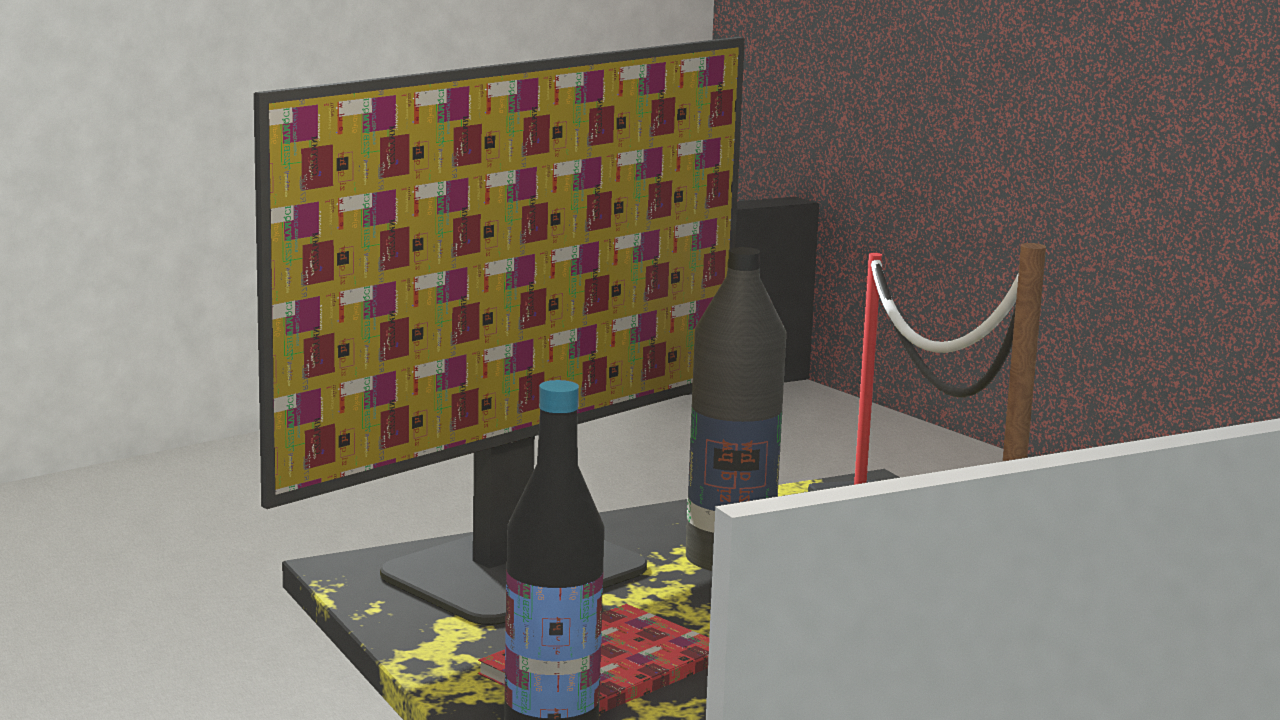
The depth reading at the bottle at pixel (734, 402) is 205 centimeters.
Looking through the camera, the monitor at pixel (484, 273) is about 196 centimeters away.
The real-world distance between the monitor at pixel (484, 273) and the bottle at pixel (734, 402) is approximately 27 centimeters.
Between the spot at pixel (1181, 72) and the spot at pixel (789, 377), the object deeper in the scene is the spot at pixel (789, 377).
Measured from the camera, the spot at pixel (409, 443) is 194 centimeters away.
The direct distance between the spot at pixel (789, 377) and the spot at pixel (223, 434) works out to 138 centimeters.
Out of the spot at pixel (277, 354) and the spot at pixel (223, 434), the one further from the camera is the spot at pixel (223, 434).
